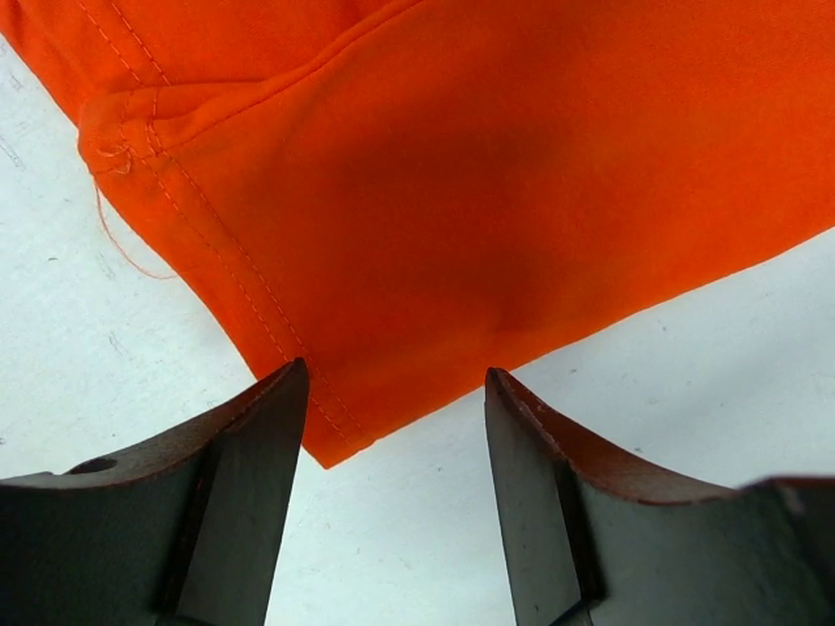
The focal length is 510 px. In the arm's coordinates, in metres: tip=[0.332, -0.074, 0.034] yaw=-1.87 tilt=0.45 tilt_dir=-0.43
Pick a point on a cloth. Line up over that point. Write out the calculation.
Cloth: at (410, 194)
Going straight down, the gripper lands at: (394, 354)
Error right in the image ≈ 0.005 m
Error up in the image ≈ 0.051 m
Image right, in the arm's axes = (cos(yaw), sin(yaw)) = (cos(-1.87), sin(-1.87)) = (-0.295, -0.956)
Image up, in the arm's axes = (-sin(yaw), cos(yaw)) = (0.956, -0.295)
Move = error right * image right + error up * image up = 0.005 * (-0.295, -0.956) + 0.051 * (0.956, -0.295) = (0.047, -0.020) m
Target = tip + move = (0.332, -0.074) + (0.047, -0.020) = (0.379, -0.094) m
Distance to move = sqrt(0.047^2 + (-0.020)^2) = 0.051 m
Lined up before the move (within 0.02 m)? 0.051 >= 0.02, so no
